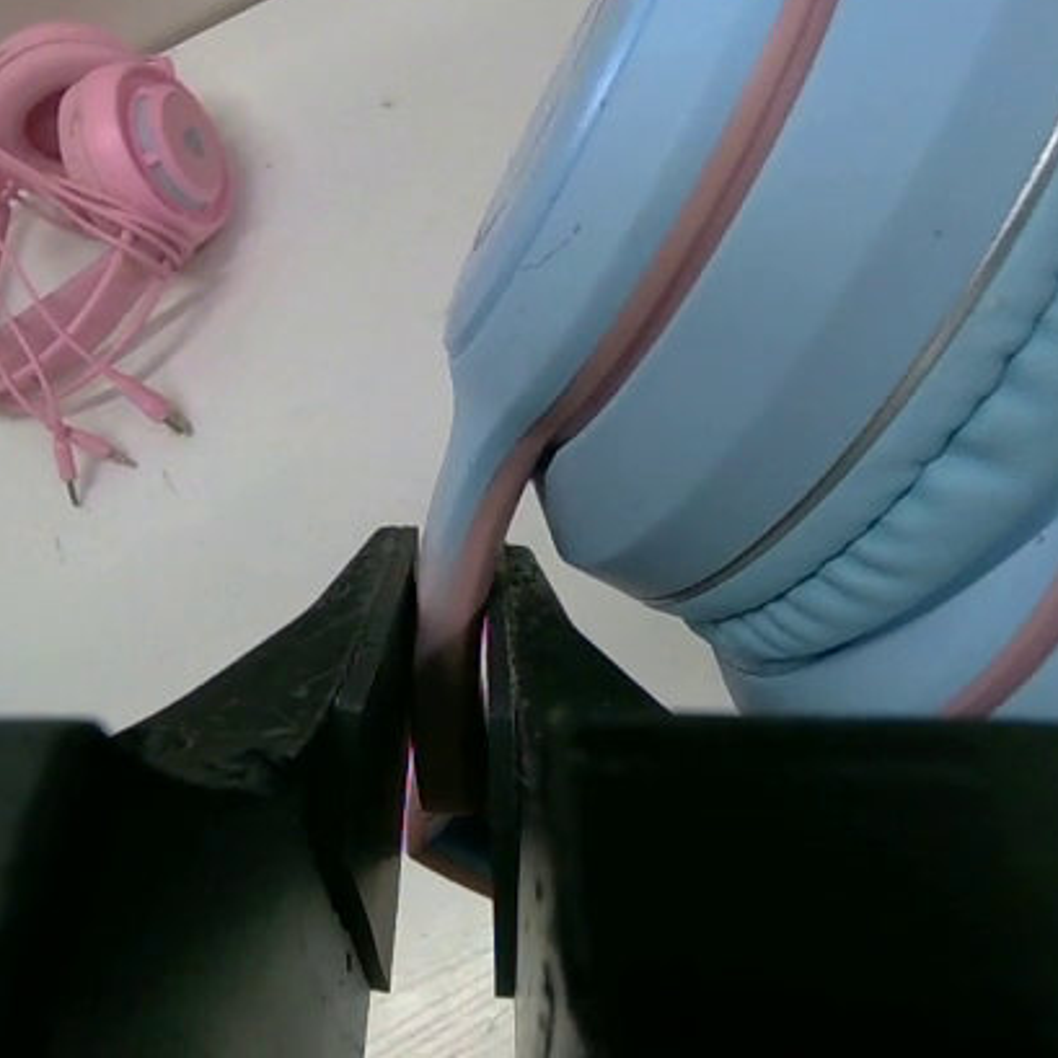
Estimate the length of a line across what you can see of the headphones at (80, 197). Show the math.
Real size ≈ 21.1 cm
Opposite edges: (38, 416), (111, 38)
Size in pixels = √((111 - 38)² + (416 - 38)²) = 385 px
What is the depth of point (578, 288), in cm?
9.2
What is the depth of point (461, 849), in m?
0.127
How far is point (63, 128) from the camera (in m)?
0.512
